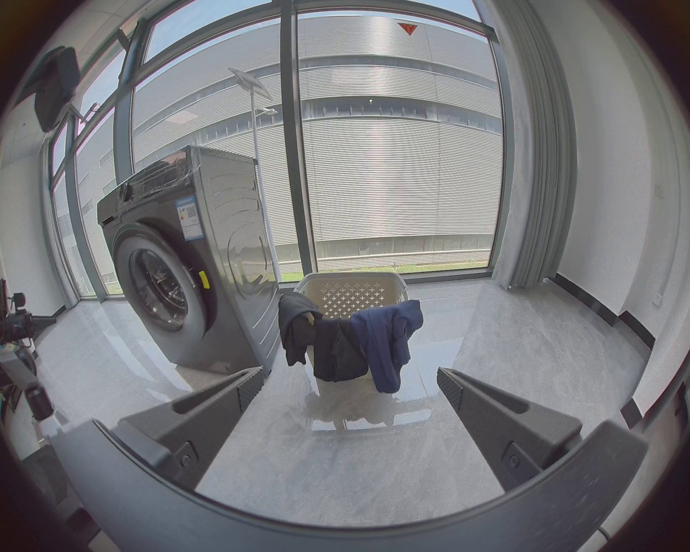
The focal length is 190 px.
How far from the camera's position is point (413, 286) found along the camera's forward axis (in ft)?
4.25

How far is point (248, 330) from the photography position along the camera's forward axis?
1.920ft

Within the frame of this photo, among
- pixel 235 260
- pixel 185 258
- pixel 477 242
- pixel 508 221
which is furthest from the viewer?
pixel 477 242

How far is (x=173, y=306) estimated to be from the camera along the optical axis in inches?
23.43

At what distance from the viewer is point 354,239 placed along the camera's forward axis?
1256mm

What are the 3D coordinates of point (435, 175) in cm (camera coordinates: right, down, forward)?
(59.8, -65.6, 107.2)

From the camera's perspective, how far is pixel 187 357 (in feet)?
2.09

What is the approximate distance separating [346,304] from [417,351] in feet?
1.27

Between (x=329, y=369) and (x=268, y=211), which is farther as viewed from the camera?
(x=268, y=211)

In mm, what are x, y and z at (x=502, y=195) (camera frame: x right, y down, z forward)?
(1209, -612, 1097)

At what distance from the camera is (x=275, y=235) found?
1.18m

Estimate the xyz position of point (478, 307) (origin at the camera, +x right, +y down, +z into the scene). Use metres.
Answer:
(0.828, 0.203, 1.004)

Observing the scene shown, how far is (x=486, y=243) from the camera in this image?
130.3 centimetres

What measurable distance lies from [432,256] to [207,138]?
1.78m

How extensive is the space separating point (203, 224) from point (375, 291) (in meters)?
0.64

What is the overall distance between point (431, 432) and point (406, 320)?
398mm

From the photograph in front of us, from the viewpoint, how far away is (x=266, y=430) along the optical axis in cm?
49.2

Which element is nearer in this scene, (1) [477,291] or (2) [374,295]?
(2) [374,295]

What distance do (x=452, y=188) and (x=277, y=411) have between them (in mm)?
1569

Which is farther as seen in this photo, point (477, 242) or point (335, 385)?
point (477, 242)

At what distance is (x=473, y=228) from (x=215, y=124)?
1953 millimetres

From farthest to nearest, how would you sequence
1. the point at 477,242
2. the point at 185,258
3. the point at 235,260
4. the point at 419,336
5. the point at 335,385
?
1. the point at 477,242
2. the point at 419,336
3. the point at 335,385
4. the point at 235,260
5. the point at 185,258

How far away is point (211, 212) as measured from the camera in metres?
0.42
